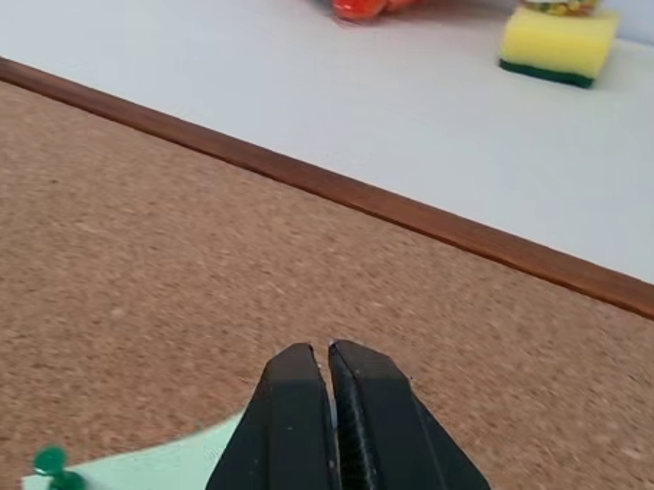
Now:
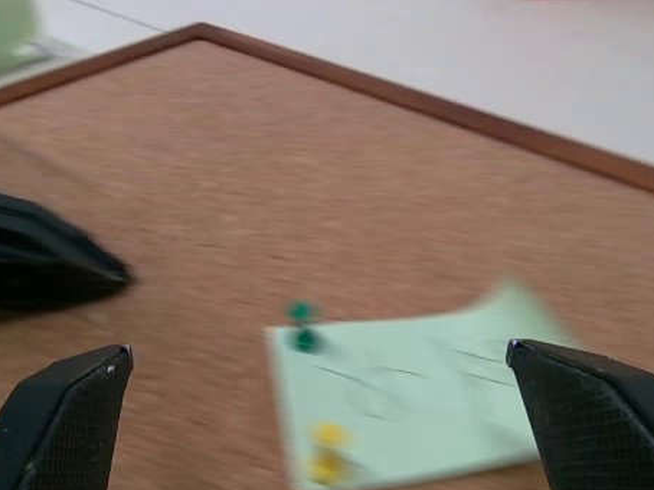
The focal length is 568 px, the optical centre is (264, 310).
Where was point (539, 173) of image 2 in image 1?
[346, 230]
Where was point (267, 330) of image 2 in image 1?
[20, 478]
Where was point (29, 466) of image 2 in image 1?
on the gripper
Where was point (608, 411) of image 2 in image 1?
on the gripper
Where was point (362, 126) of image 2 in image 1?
[160, 180]
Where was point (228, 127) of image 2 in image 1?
[2, 188]
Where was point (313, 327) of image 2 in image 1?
[79, 466]
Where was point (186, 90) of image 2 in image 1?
out of view
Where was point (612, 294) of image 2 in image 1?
[418, 375]
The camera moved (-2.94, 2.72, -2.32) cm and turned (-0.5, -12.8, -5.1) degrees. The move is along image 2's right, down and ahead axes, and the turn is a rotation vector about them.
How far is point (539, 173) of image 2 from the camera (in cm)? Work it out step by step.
In image 1: (346, 230)
Lens distortion: small
With the camera's turn undone = (346, 230) rotated by (0.5, 12.8, 5.1) degrees = (490, 234)
Parallax in y = 234 - 173 = 61 px
Pixels from centre = 234 - 310 = -76 px
Depth = (focal length * move down - pixels from centre * move ahead) / parallax = (568 * 2.72 - (-76) * (-2.32)) / 61 = (1544.96 - 176.32) / 61 = 1368.64 / 61 = 22.4 cm
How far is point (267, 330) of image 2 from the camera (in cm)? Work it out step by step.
In image 1: (20, 478)
Lens distortion: small
With the camera's turn undone = (20, 478) rotated by (0.5, 12.8, 5.1) degrees = (147, 446)
Parallax in x = 147 - 267 = -120 px
Pixels from centre = 147 - 264 = -117 px
Depth = (focal length * move right - pixels from centre * move ahead) / parallax = (568 * (-2.94) - (-117) * (-2.32)) / (-120) = (-1669.92 - 271.44) / (-120) = -1941.36 / (-120) = 16.2 cm
